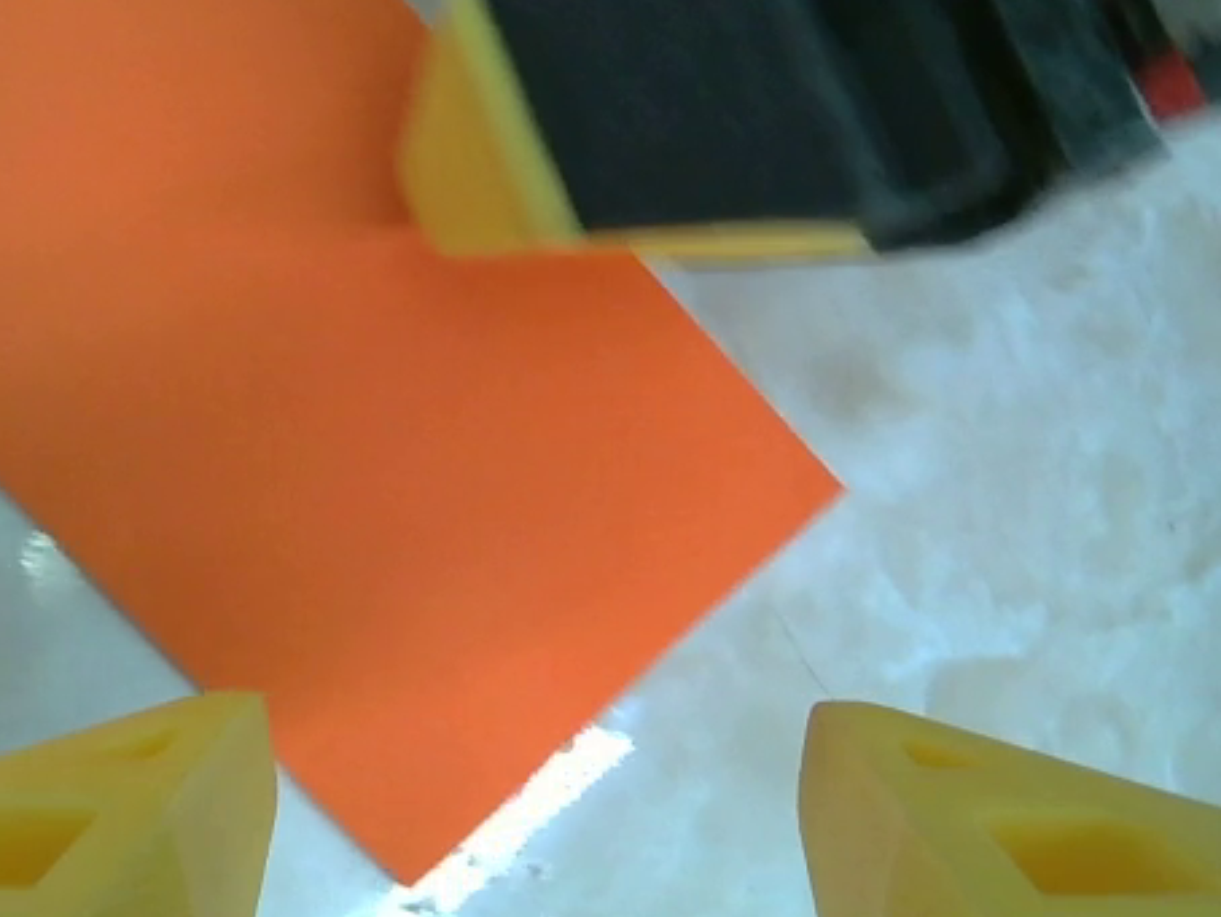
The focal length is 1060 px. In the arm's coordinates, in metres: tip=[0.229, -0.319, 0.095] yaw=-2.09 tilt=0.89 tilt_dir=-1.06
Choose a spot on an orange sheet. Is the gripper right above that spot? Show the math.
Orange sheet: at (49, 84)
Going straight down, the gripper lands at: (248, 708)
Error right in the picture ≈ -0.040 m
Error up in the picture ≈ 0.095 m
Picture right, in the arm's axes = (cos(yaw), sin(yaw)) = (cos(-2.09), sin(-2.09)) = (-0.496, -0.868)
Picture up, in the arm's axes = (-sin(yaw), cos(yaw)) = (0.868, -0.496)
Move = error right * picture right + error up * picture up = -0.040 * (-0.496, -0.868) + 0.095 * (0.868, -0.496) = (0.102, -0.012) m
Goal = tip + move = (0.229, -0.319) + (0.102, -0.012) = (0.331, -0.331) m
Distance to move = sqrt(0.102^2 + (-0.012)^2) = 0.103 m
Lined up (within 0.02 m)? 0.103 >= 0.02, so no
